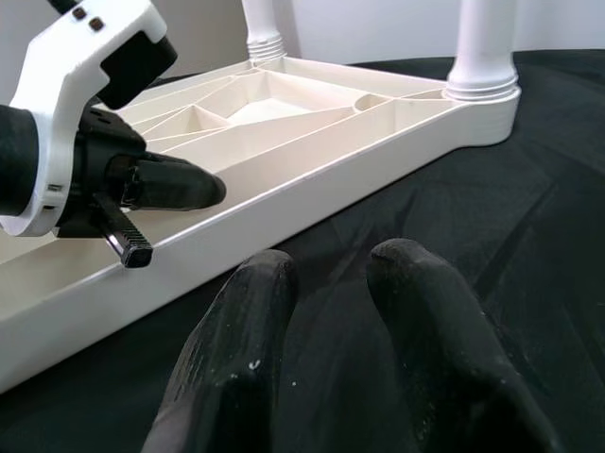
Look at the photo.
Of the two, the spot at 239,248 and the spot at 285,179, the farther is the spot at 285,179.
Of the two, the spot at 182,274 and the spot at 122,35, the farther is the spot at 182,274.
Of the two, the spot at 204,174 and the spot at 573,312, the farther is the spot at 204,174.
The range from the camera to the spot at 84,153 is 159 mm.
